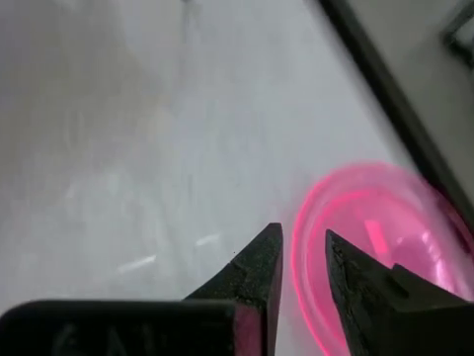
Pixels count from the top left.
**How far from the tips of my gripper is the hot-pink plate near <384, 237>?
Options: 44 millimetres | 143 millimetres | 79 millimetres**
143 millimetres

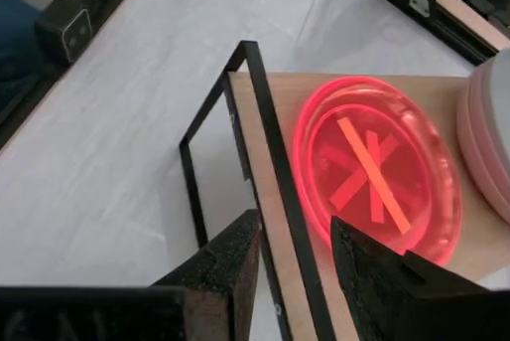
**How far from the tips of my gripper is the translucent hot-pink divided plate near <377, 169>?
Options: 43 millimetres | 83 millimetres | 163 millimetres**
163 millimetres

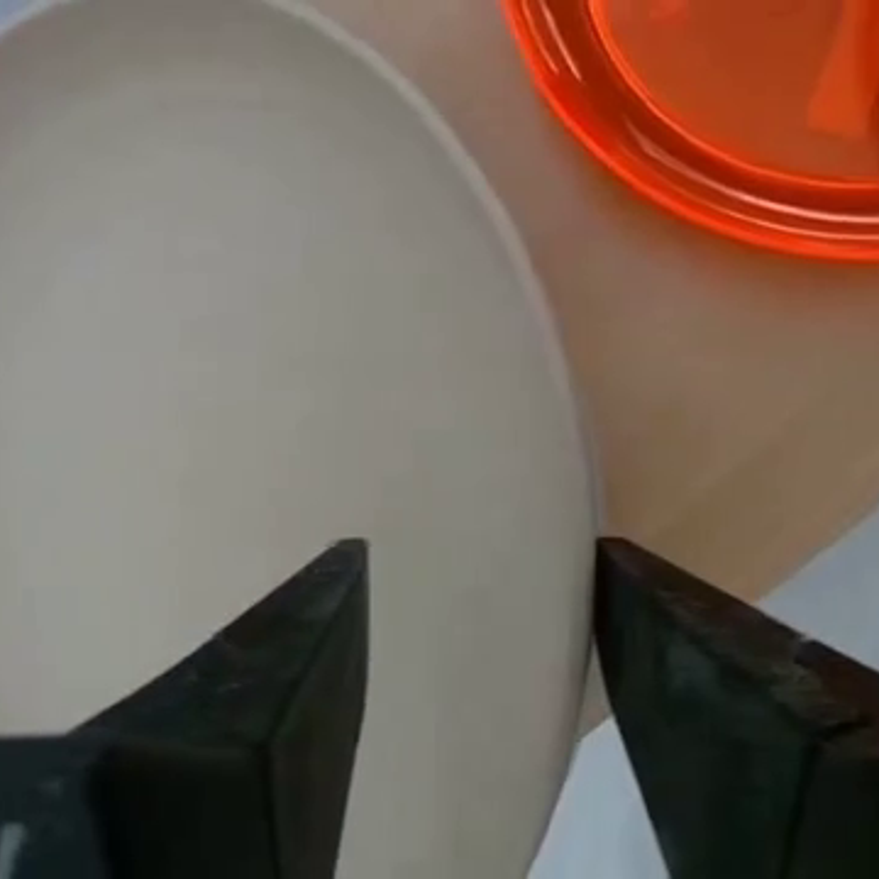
**How far from the tips of my gripper is the beige plate near <172, 367>?
Options: 61 millimetres | 101 millimetres**
101 millimetres

